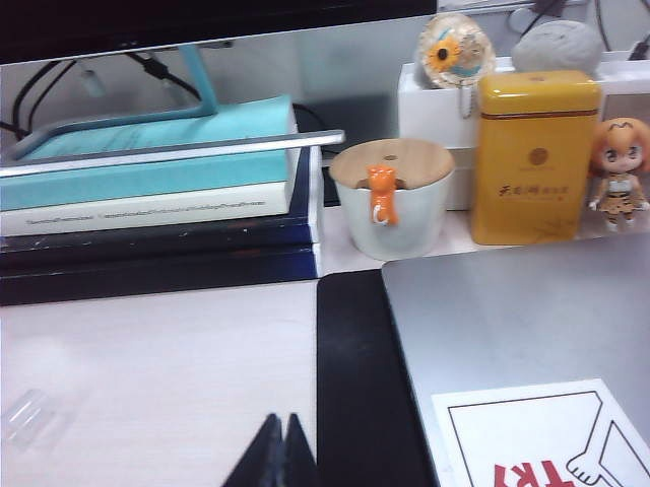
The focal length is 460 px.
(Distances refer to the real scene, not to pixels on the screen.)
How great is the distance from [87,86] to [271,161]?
253 mm

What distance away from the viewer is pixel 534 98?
340 millimetres

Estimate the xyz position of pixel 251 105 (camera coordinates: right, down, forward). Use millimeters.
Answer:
(-90, -155, 523)

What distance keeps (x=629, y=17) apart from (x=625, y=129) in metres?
0.283

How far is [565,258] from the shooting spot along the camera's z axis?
34.5cm

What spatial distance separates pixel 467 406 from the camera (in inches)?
9.54

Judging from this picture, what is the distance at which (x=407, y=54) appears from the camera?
56.7 centimetres

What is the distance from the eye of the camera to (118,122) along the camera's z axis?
1.646 feet

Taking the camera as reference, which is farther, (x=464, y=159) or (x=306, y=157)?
(x=306, y=157)

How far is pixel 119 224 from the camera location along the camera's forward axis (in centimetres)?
39.8

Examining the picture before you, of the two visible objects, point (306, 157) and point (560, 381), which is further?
point (306, 157)

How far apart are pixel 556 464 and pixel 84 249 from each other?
14.44 inches

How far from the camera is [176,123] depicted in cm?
48.2

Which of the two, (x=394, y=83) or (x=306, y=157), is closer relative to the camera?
(x=306, y=157)

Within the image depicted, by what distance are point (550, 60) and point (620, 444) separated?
309mm

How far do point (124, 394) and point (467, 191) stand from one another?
33.8cm

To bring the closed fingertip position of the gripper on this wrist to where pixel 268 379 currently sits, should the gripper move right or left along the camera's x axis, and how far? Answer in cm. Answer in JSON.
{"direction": "left", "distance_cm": 3.1}

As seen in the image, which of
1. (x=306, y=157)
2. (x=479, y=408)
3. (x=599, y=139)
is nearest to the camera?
(x=479, y=408)

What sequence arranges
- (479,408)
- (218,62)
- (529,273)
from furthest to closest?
(218,62)
(529,273)
(479,408)

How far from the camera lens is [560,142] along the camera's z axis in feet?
1.157

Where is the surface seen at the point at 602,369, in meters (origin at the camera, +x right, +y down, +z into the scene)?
(0.149, 0.070, 0.254)

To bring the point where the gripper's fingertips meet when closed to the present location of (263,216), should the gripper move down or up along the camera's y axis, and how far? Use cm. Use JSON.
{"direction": "up", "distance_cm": 5.9}

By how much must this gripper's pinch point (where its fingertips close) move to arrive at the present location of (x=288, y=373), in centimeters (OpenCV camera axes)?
(-1.9, 4.9, 20.7)

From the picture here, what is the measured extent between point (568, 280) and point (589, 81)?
0.146 metres

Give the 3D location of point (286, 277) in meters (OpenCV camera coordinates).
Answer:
(-0.037, 0.030, 0.388)

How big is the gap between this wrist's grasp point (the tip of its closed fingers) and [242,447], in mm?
186

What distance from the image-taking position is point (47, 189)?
0.388 meters
